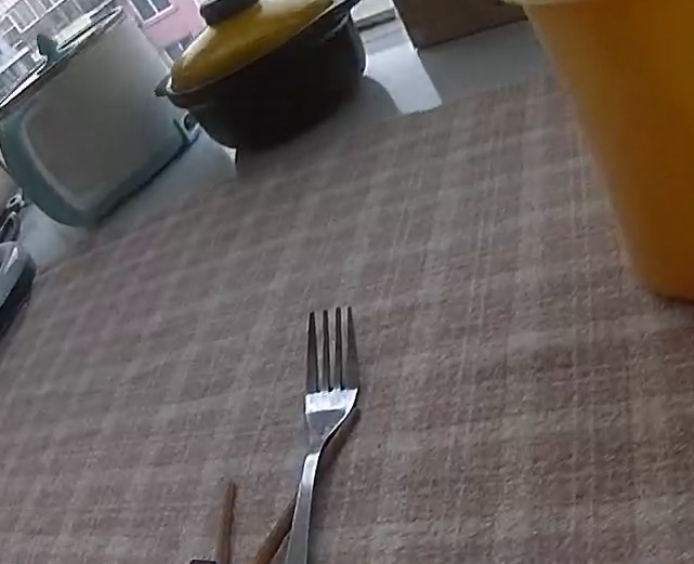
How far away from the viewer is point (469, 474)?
228mm

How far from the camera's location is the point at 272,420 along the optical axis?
0.299 metres

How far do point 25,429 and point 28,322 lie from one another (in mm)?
156

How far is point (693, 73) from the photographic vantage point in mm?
160

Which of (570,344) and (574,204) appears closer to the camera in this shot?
(570,344)

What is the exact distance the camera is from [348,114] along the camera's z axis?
20.14 inches

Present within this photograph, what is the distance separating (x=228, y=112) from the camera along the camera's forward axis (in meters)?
0.509

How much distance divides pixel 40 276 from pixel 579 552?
57.3 centimetres

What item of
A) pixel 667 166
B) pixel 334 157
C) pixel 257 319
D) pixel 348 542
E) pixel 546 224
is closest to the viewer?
pixel 667 166

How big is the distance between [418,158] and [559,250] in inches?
5.54

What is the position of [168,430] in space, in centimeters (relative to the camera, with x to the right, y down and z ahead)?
(-9.4, 7.5, 33.3)

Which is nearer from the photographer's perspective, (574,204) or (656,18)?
(656,18)

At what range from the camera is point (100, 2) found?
727 millimetres

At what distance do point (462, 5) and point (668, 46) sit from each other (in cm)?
39.8

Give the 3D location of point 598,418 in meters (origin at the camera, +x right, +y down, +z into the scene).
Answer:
(0.088, 0.047, 0.219)

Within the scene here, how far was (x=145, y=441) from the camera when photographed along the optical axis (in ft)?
1.105

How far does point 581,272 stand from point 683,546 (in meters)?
0.132

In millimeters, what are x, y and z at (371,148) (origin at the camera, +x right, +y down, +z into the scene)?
(16, -90, 442)

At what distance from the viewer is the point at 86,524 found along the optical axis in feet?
1.030

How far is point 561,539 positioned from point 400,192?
238 mm

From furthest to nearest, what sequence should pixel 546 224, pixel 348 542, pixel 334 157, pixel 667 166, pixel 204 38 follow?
pixel 204 38, pixel 334 157, pixel 546 224, pixel 348 542, pixel 667 166

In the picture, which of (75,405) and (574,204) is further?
(75,405)

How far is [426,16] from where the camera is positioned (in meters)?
0.533
